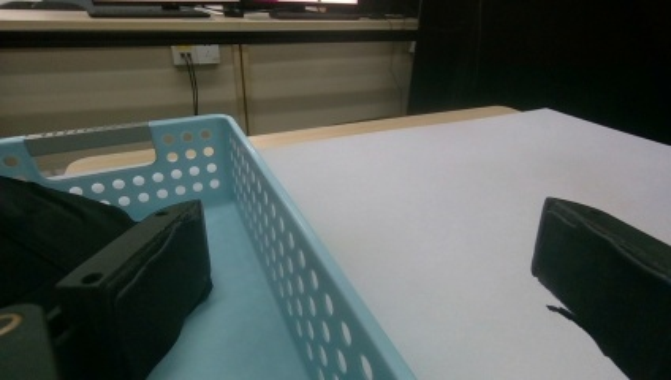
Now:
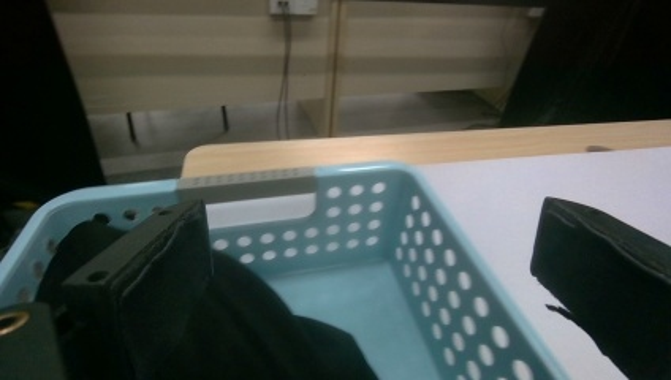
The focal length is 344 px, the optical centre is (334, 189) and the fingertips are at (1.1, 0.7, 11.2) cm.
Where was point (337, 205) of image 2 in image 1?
[174, 150]
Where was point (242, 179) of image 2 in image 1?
[86, 130]
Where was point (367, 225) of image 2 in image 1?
[206, 169]
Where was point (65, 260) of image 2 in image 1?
out of view
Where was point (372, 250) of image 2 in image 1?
[218, 193]
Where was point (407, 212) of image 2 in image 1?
[231, 151]
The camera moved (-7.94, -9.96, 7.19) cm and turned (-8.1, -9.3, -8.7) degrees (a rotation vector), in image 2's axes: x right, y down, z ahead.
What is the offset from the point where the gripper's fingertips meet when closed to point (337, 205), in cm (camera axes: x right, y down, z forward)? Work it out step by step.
In image 1: (174, 150)
Lens distortion: small
Corrected for the turn = (174, 150) rotated by (8.1, 9.3, 8.7) degrees = (245, 84)
Disparity in y = 84 - 205 = -121 px
Pixels from centre = 84 - 189 = -105 px
Depth = (focal length · move down - pixels from centre · move ahead) / disparity = (344 · (-9.96) - (-105) · 7.19) / (-121) = (-3426.24 - (-754.95)) / (-121) = -2671.29 / (-121) = 22.1 cm
Right of the camera = (x - centre x) · depth / focal length = (337 - 334) · 22.1 / 344 = 0.2 cm
Down from the camera = (y - centre y) · depth / focal length = (205 - 189) · 22.1 / 344 = 1.0 cm
From the fingertips = (right, down, depth) - fingertips = (0.2, 1.0, 22.1) - (1.1, 0.7, 11.2) = (-0.9, 0.3, 10.9) cm
Would the fingertips close on that exact spot? no
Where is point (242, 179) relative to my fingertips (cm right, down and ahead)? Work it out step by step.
In image 1: (86, 130)
Lens distortion: small
Corrected for the turn = (86, 130) rotated by (8.1, 9.3, 8.7) degrees = (169, 55)
Disparity in y = 55 - 179 = -124 px
Pixels from centre = 55 - 189 = -134 px
Depth = (focal length · move down - pixels from centre · move ahead) / disparity = (344 · (-9.96) - (-134) · 7.19) / (-124) = (-3426.24 - (-963.46)) / (-124) = -2462.78 / (-124) = 19.9 cm
Right of the camera = (x - centre x) · depth / focal length = (242 - 334) · 19.9 / 344 = -5.3 cm
Down from the camera = (y - centre y) · depth / focal length = (179 - 189) · 19.9 / 344 = -0.6 cm
From the fingertips = (right, down, depth) - fingertips = (-5.3, -0.6, 19.9) - (1.1, 0.7, 11.2) = (-6.4, -1.3, 8.7) cm
Would the fingertips close on that exact spot? no
